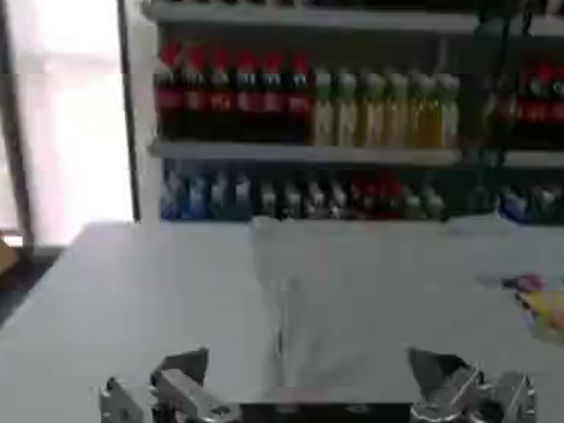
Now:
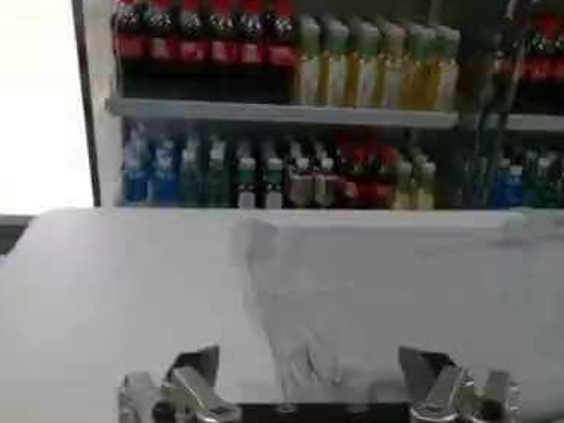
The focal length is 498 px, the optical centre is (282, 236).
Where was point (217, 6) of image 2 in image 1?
[243, 64]
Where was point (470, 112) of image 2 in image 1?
[471, 149]
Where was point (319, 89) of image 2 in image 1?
[332, 132]
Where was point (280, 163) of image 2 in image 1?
[299, 198]
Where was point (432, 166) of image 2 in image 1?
[438, 199]
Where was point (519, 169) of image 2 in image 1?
[524, 202]
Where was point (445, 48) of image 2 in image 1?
[444, 94]
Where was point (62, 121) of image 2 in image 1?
[112, 163]
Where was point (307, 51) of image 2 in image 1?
[321, 100]
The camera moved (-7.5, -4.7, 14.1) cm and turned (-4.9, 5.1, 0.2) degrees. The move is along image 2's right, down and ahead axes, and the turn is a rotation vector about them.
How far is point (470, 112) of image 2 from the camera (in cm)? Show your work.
Match in image 1: (471, 149)
Lens distortion: small
Corrected for the turn = (471, 149) rotated by (4.9, -5.1, -0.2) degrees = (424, 107)
Parallax in x = 424 - 470 = -46 px
Pixels from centre = 424 - 282 = 142 px
Depth = (focal length * move right - pixels from centre * move ahead) / parallax = (498 * (-7.5) - 142 * 14.1) / (-46) = (-3735 - 2002.2) / (-46) = -5737.2 / (-46) = 124.7 cm
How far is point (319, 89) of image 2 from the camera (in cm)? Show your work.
Match in image 1: (332, 132)
Lens distortion: small
Corrected for the turn = (332, 132) rotated by (4.9, -5.1, -0.2) degrees = (288, 87)
Parallax in x = 288 - 319 = -31 px
Pixels from centre = 288 - 282 = 6 px
Depth = (focal length * move right - pixels from centre * move ahead) / parallax = (498 * (-7.5) - 6 * 14.1) / (-31) = (-3735 - 84.6) / (-31) = -3819.6 / (-31) = 123.2 cm
